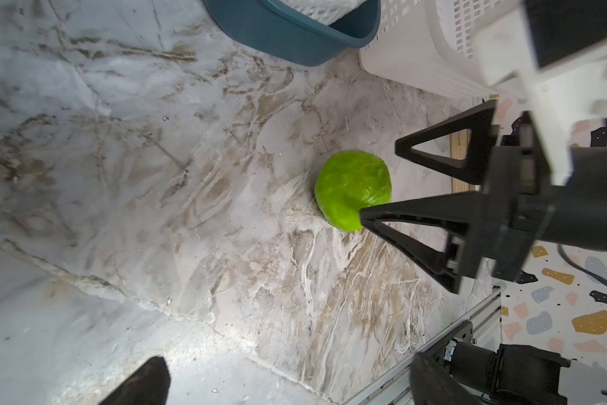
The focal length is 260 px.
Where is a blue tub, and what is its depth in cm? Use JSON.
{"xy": [249, 14], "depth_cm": 18.4}
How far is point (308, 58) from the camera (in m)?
0.234
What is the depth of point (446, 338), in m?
0.443
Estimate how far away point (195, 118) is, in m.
0.199
